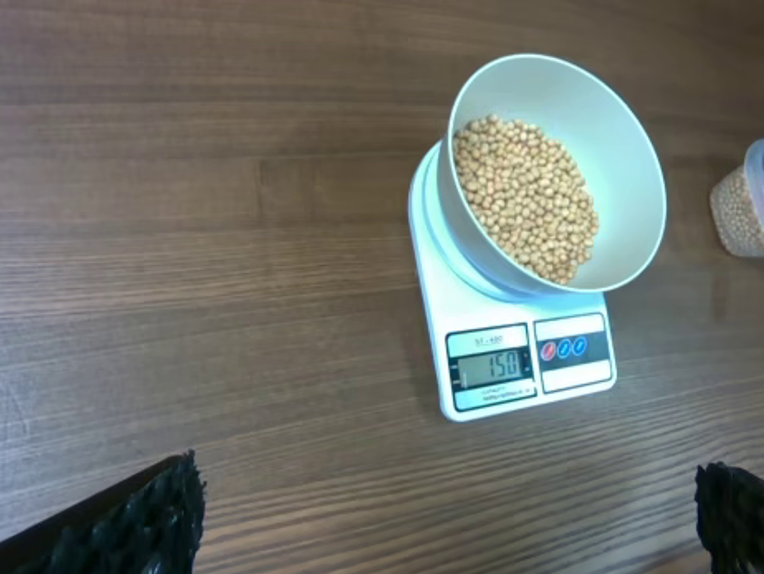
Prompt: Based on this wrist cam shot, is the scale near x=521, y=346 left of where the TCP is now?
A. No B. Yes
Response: A. No

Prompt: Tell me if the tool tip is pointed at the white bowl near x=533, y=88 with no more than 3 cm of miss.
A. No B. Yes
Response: A. No

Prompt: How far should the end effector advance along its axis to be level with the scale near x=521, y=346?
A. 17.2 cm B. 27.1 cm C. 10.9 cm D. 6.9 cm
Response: B. 27.1 cm

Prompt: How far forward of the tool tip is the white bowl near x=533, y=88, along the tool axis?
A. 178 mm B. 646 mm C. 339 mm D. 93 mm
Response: C. 339 mm

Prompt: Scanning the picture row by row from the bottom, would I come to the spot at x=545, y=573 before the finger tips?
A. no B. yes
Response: B. yes

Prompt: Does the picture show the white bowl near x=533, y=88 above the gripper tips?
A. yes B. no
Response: A. yes

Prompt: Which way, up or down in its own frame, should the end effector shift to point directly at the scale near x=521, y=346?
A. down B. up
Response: A. down

